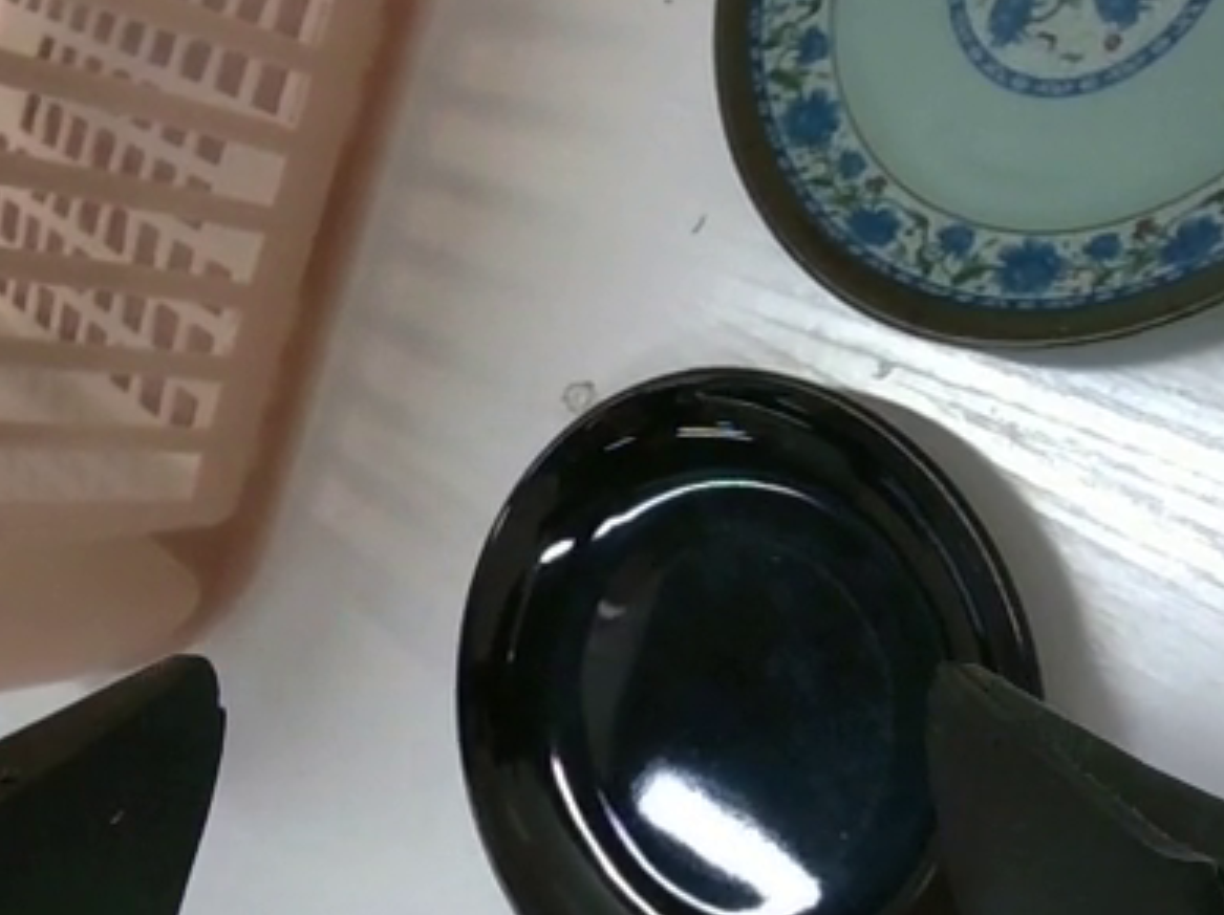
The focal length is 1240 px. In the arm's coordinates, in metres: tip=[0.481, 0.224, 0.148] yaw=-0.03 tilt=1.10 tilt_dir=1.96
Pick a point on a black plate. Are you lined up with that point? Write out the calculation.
Black plate: pixel (741, 715)
Where the gripper would land if lowered straight down: (984, 666)
Error right in the image: about -0.053 m
Error up in the image: about -0.012 m
Image right, in the arm's axes = (cos(yaw), sin(yaw)) = (cos(-0.03), sin(-0.03)) = (1.000, -0.030)
Image up, in the arm's axes = (-sin(yaw), cos(yaw)) = (0.030, 1.000)
Move = error right * image right + error up * image up = -0.053 * (1.000, -0.030) + (-0.012) * (0.030, 1.000) = (-0.053, -0.010) m
Target = tip + move = (0.481, 0.224) + (-0.053, -0.010) = (0.428, 0.214) m
Distance to move = sqrt((-0.053)^2 + (-0.010)^2) = 0.054 m
Lined up (within 0.02 m)? 0.054 >= 0.02, so no
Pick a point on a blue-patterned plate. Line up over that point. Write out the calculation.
Blue-patterned plate: pixel (1156, 20)
Where the gripper would land if lowered straight down: (984, 666)
Error right in the image: about 0.039 m
Error up in the image: about 0.118 m
Image right, in the arm's axes = (cos(yaw), sin(yaw)) = (cos(-0.03), sin(-0.03)) = (1.000, -0.030)
Image up, in the arm's axes = (-sin(yaw), cos(yaw)) = (0.030, 1.000)
Move = error right * image right + error up * image up = 0.039 * (1.000, -0.030) + 0.118 * (0.030, 1.000) = (0.043, 0.117) m
Target = tip + move = (0.481, 0.224) + (0.043, 0.117) = (0.524, 0.341) m
Distance to move = sqrt(0.043^2 + 0.117^2) = 0.125 m
Already lined up (within 0.02 m)? 0.125 >= 0.02, so no
